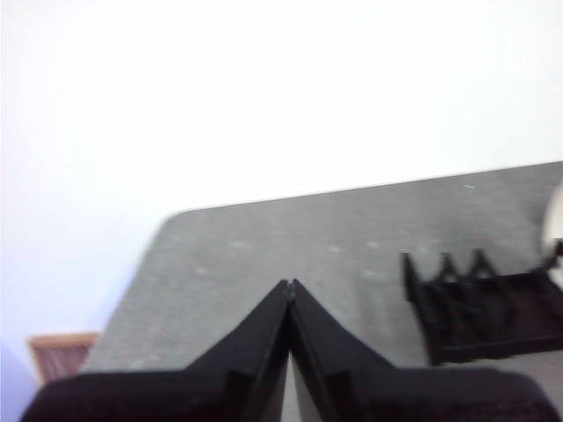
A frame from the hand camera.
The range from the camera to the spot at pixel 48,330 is 111.3 cm.
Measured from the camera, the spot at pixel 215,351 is 8.7 cm away.
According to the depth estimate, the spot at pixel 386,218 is 72.5 cm from the camera.
